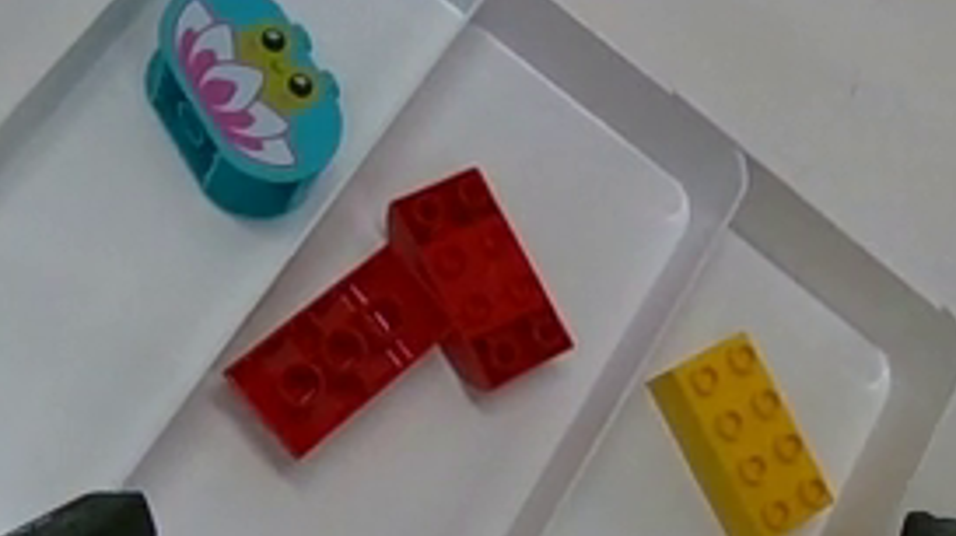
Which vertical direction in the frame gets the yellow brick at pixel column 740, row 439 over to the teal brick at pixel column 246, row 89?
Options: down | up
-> up
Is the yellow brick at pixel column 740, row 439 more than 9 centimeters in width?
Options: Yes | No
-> No
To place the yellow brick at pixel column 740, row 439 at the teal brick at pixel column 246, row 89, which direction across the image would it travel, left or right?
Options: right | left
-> left
